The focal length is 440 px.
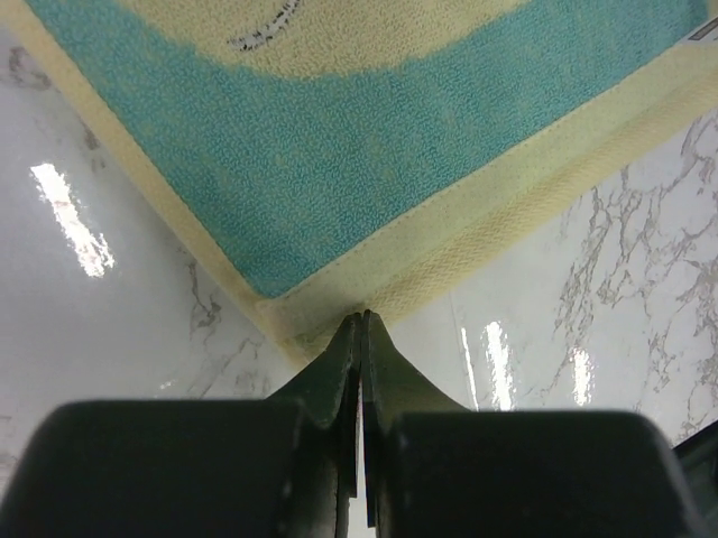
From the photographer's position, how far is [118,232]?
0.118 metres

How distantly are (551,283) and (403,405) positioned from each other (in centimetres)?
13.3

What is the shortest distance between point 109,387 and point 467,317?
12.6cm

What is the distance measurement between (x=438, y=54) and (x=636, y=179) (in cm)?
11.2

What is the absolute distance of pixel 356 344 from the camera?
0.115 metres

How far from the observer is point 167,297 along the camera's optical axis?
0.419 feet

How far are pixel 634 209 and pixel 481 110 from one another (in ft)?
0.318

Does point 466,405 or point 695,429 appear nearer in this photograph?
point 466,405

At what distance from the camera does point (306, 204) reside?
13.1 centimetres

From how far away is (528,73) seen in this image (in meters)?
0.145

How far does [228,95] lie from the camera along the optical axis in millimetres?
115

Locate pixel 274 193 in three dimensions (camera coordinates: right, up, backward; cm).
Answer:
(-2.6, 2.2, -12.7)

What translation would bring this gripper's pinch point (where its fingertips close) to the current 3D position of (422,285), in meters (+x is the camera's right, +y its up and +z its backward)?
(0.022, 0.013, -0.007)

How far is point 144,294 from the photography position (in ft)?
0.410

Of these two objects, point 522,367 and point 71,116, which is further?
point 522,367

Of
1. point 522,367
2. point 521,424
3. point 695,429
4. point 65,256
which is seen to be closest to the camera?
point 521,424

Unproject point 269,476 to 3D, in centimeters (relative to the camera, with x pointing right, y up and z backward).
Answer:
(-0.7, -1.5, -3.1)

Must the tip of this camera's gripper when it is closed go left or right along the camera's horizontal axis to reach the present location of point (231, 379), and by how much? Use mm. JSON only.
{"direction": "left", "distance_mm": 42}

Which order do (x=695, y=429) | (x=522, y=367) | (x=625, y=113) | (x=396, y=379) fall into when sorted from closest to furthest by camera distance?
(x=396, y=379)
(x=625, y=113)
(x=522, y=367)
(x=695, y=429)

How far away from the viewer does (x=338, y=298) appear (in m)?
0.146

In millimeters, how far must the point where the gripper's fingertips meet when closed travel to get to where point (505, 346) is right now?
73

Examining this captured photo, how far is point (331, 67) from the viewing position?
0.122m

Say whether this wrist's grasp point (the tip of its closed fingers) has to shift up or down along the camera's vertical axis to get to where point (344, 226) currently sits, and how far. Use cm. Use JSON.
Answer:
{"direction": "up", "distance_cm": 3.2}

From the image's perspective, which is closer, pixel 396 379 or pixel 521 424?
pixel 521 424

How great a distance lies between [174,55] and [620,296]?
0.206m

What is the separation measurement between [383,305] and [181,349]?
6.7cm

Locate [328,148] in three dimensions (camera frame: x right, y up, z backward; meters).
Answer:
(-0.011, 0.036, -0.129)
